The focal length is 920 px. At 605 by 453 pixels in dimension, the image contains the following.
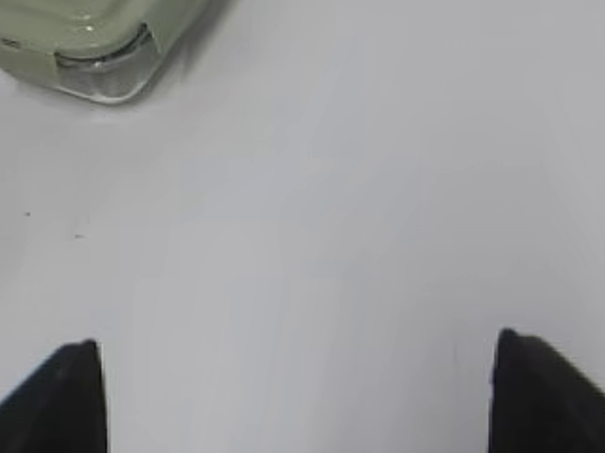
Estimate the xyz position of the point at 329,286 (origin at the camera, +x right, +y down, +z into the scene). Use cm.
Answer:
(1.1, 2.5, 38.6)

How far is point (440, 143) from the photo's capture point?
421 millimetres

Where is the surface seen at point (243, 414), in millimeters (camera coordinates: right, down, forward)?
(-23, 73, 358)

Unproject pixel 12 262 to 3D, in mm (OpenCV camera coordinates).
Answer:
(-128, 16, 408)

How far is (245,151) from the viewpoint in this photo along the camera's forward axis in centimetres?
43.0

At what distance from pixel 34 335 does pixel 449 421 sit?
17.4cm

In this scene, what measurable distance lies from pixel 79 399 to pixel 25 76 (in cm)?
35.4

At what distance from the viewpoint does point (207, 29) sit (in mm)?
478

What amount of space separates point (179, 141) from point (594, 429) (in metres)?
0.36

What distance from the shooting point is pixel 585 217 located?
392mm

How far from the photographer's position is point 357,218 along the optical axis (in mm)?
403

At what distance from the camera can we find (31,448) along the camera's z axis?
0.09 m

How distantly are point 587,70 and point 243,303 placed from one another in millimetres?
198

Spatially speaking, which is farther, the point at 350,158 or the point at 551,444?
the point at 350,158

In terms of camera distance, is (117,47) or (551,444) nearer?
(551,444)

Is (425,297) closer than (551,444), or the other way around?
(551,444)

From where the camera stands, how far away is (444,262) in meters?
0.39

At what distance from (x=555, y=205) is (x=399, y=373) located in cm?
10.3

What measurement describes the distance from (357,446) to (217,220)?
0.12 metres

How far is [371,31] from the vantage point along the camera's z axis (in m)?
0.47

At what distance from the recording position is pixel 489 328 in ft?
1.21
